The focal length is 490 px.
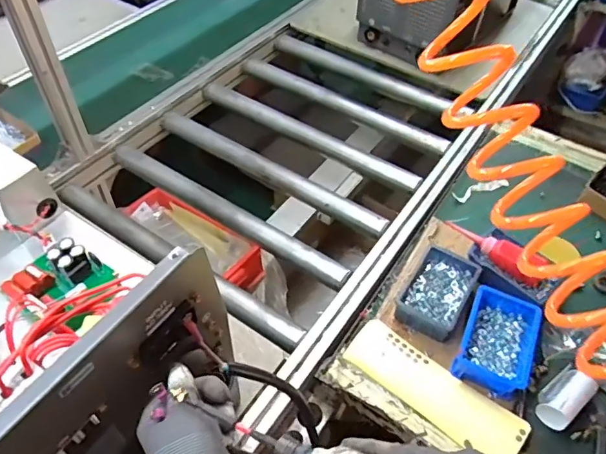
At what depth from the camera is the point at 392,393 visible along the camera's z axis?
713 mm

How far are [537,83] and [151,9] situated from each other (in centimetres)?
142.1

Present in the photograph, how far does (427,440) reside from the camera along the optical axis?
26.21 inches

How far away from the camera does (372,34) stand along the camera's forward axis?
1.33 m

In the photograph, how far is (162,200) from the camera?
122.5cm

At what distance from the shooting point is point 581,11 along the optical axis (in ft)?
5.43

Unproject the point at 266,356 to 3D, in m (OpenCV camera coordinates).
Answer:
(-0.058, 0.204, 0.767)

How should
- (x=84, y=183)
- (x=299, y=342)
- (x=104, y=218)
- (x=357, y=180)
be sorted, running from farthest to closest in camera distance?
(x=357, y=180), (x=84, y=183), (x=104, y=218), (x=299, y=342)

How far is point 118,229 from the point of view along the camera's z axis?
920 millimetres

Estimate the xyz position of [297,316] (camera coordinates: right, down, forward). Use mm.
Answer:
(-16, 278, 1516)

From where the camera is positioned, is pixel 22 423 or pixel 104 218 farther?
pixel 104 218

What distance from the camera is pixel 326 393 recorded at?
72.6cm

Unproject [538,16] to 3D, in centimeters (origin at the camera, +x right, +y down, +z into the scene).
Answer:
(71.3, -63.7, 149.6)

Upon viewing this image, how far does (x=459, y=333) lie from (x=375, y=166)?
1.519 ft

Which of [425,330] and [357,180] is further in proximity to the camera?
[357,180]

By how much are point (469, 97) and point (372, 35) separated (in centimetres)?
104.7

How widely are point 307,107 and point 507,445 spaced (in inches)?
43.83

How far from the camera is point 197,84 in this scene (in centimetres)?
125.3

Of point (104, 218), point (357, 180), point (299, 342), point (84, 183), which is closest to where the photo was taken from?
point (299, 342)

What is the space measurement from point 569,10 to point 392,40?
2.719 feet

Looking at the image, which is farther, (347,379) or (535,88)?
(535,88)

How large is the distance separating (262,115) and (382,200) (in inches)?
20.18

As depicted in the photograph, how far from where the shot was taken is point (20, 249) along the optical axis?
1.888 feet
